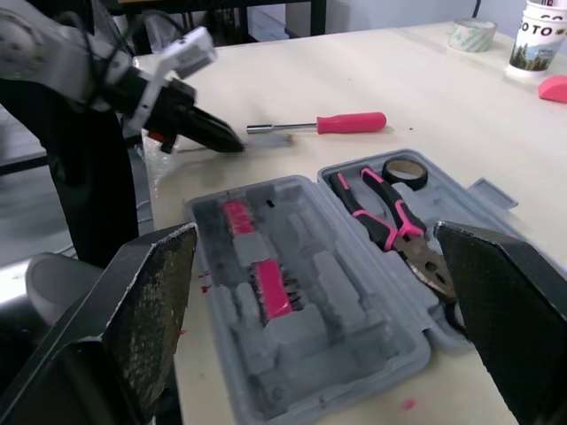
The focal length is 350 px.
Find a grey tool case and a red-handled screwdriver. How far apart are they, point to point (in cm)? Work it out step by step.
Grey tool case: at (367, 327), depth: about 22.2 cm
Red-handled screwdriver: at (370, 121), depth: about 40.8 cm
Offset across the image: about 18.9 cm
Depth offset = 40.8 - 22.2 = 18.6 cm
Straight-line distance = sqrt(offset across the image^2 + depth offset^2) = sqrt(18.9^2 + 18.6^2) = 26.5 cm
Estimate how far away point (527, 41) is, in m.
0.506
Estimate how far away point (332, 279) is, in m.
0.246
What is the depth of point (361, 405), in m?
0.195
